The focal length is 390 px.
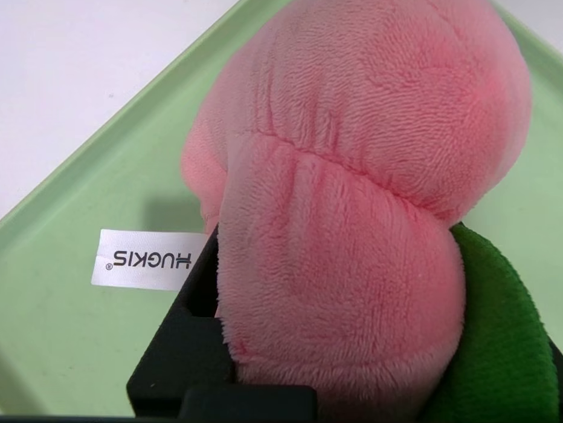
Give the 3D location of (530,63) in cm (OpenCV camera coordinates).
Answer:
(11.3, -6.7, 17.1)

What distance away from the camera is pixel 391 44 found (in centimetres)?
7.5

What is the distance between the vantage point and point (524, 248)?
15.9cm

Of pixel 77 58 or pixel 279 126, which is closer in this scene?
pixel 279 126

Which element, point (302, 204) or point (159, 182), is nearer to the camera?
point (302, 204)

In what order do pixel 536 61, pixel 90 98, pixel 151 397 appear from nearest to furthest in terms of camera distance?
pixel 151 397
pixel 536 61
pixel 90 98

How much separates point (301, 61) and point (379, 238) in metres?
0.039

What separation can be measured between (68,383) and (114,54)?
0.155 meters

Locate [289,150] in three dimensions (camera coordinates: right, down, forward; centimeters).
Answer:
(0.2, -1.2, 7.8)

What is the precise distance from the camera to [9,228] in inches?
7.16

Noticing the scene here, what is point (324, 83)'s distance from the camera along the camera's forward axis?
0.076m

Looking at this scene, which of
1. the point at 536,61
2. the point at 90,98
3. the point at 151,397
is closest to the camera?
the point at 151,397

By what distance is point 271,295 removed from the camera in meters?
0.073

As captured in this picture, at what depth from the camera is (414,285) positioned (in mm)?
70

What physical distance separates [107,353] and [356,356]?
140mm

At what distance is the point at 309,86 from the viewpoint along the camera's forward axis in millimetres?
77

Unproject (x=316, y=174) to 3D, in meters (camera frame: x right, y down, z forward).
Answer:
(0.007, -0.007, 0.074)

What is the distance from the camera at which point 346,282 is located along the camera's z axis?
0.228 feet

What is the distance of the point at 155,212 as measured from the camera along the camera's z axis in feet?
0.590

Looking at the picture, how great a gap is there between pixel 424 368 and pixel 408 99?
5.0 centimetres

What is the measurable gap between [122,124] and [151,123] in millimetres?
13

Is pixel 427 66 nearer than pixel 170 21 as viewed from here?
Yes
